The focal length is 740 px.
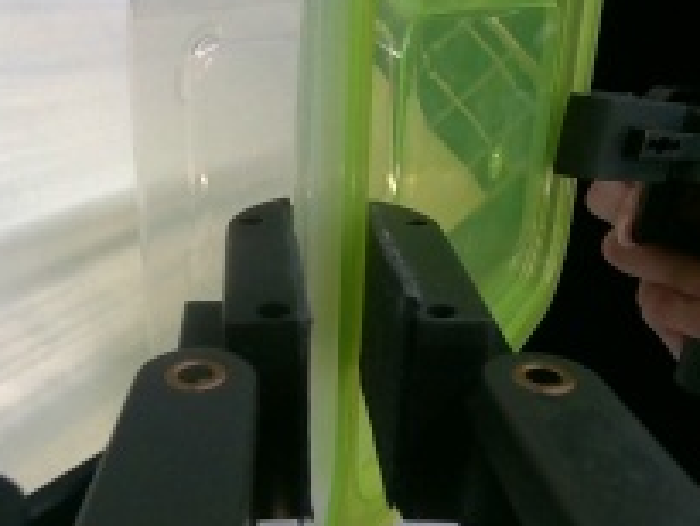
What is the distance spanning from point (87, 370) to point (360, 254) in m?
0.29

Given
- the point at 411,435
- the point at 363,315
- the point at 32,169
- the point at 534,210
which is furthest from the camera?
the point at 32,169

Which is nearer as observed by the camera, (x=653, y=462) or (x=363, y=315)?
(x=653, y=462)

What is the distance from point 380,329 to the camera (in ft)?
0.32

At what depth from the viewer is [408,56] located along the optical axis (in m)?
0.19

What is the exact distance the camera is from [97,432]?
34.9 cm

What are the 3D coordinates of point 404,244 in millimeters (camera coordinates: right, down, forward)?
(7, -2, 100)

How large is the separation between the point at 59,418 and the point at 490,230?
0.742ft

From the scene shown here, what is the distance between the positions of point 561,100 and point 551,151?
15 mm

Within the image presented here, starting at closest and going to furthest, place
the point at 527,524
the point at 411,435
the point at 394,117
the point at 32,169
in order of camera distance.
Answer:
1. the point at 527,524
2. the point at 411,435
3. the point at 394,117
4. the point at 32,169

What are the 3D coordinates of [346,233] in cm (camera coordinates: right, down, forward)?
(-0.1, -0.4, 10.8)

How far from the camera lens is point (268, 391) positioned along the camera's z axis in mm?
82

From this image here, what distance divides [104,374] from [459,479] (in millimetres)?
318

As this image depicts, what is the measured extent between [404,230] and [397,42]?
3.89 inches

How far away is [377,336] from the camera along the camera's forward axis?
0.322 feet

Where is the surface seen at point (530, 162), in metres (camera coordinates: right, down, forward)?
(0.053, -0.030, 0.227)

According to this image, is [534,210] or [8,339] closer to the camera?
[534,210]

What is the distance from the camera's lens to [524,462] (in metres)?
0.07

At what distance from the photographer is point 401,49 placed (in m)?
0.19

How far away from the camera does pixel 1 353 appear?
33.6 centimetres

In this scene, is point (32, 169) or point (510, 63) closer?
point (510, 63)

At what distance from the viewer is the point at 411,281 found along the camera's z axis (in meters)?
0.09

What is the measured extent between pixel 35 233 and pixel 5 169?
0.04 metres
